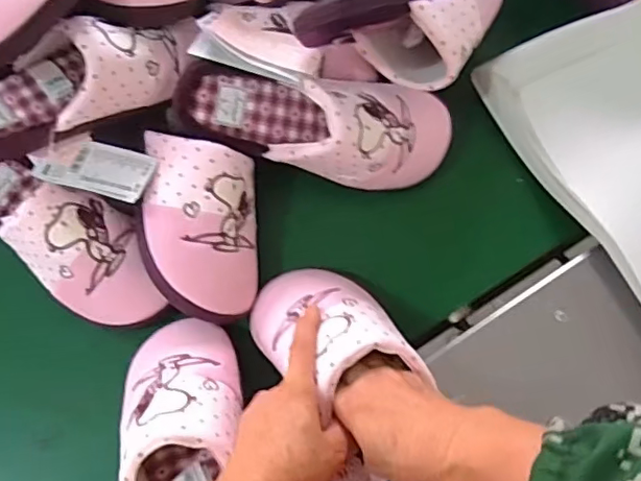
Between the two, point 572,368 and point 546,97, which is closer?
point 572,368

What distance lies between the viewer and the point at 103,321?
20.33 inches

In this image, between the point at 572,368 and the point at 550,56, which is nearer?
the point at 572,368

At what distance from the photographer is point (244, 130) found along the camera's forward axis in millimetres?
512

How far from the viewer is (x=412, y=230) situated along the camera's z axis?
22.72 inches

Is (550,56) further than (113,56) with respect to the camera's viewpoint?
Yes

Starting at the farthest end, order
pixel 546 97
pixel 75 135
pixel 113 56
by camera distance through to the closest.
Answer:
pixel 546 97, pixel 75 135, pixel 113 56

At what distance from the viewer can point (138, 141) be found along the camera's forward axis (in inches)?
20.09

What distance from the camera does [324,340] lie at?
0.44 meters

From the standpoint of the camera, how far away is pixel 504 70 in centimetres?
55.7

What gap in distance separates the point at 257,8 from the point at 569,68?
0.29 m

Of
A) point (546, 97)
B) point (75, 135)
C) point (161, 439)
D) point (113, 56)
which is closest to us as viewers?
point (161, 439)

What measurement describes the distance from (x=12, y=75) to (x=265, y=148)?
0.21 m

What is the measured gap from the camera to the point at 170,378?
17.90 inches

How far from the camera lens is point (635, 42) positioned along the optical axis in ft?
1.77

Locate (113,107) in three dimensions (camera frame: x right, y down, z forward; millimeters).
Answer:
(-168, -107, 479)

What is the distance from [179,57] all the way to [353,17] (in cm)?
15.3

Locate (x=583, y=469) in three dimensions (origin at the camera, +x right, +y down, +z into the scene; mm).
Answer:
(132, 114, 300)

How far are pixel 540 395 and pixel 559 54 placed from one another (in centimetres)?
30.5

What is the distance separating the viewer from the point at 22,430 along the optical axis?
1.738 feet

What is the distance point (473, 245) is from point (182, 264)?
0.27 m

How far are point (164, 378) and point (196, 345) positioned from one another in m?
0.04

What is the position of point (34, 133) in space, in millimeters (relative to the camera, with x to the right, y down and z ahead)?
(-224, -84, 465)
